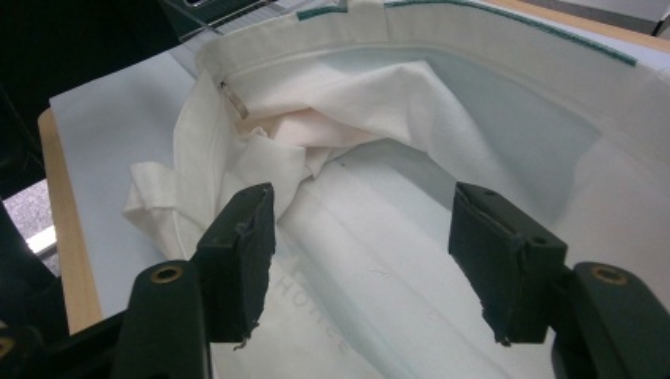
I want the one farther from the camera, the surface at (105,275) or the surface at (585,76). The farther one is the surface at (105,275).
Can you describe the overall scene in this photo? A pale fabric bag lies on a light-topped table with wooden edging, and the camera looks down into it. Two dark gripper fingers reach in from the bottom of the view, one on each side. Dark shapes and a patch of floor can be seen beyond the table on the left.
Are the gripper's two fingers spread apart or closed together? The two fingers are spread apart.
How do the surface at (636,29) and the tote bag at (380,101) compare, which is closer to the camera? The tote bag at (380,101) is closer.
Let me know the depth of the surface at (413,299). (Unit: mm) 206 millimeters from the camera.
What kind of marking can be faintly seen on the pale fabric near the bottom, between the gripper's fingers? Faint printed lettering
what is distance of the surface at (286,57) to the camera
(Unit: mm) 253 millimeters, roughly.
